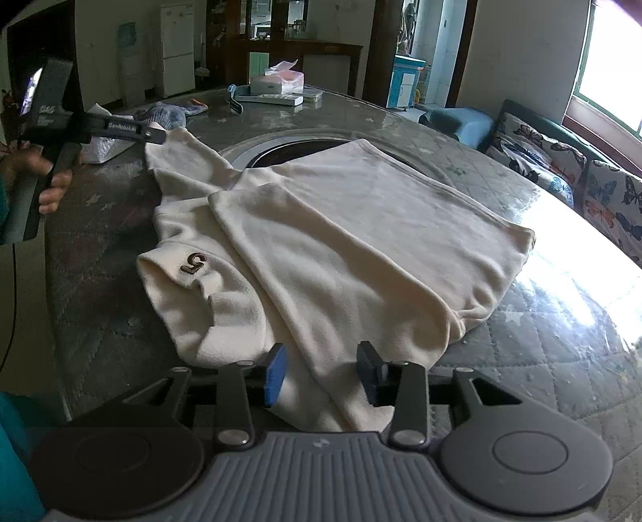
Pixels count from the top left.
Is the spot at (383, 151) more than 300 mm from where the picture was taken? Answer yes or no. Answer: yes
How far away from the viewer does the spot at (397, 74) sit? Answer: ~2617 mm
Is the spot at (517, 382) more distant from the camera than 100 mm? Answer yes or no. Answer: yes
Which is farther away in this picture, the spot at (357, 166) or the spot at (421, 352)? Answer: the spot at (357, 166)
I want to know how far the spot at (464, 191) is from the camera. Answer: ~358 mm
In three-dimensional space, how far apart are the spot at (383, 151) and the spot at (121, 342)? Answer: ~415 mm
what depth is the spot at (121, 342) at Answer: ~165 mm
